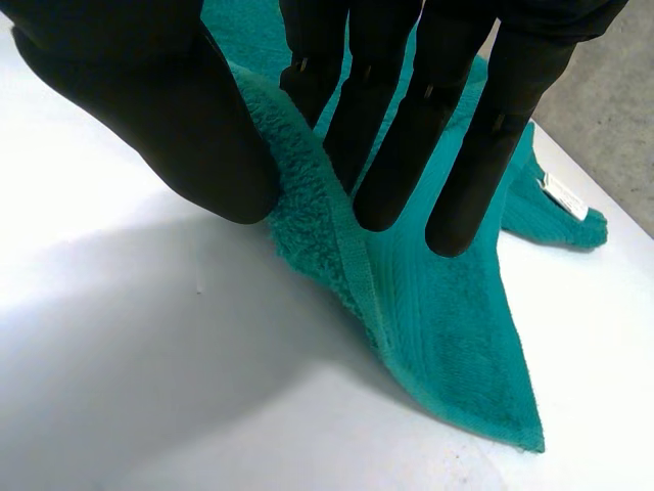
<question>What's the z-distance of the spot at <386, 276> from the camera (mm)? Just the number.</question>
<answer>194</answer>
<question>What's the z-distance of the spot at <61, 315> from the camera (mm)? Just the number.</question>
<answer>124</answer>
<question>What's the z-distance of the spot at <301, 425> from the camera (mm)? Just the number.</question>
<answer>136</answer>
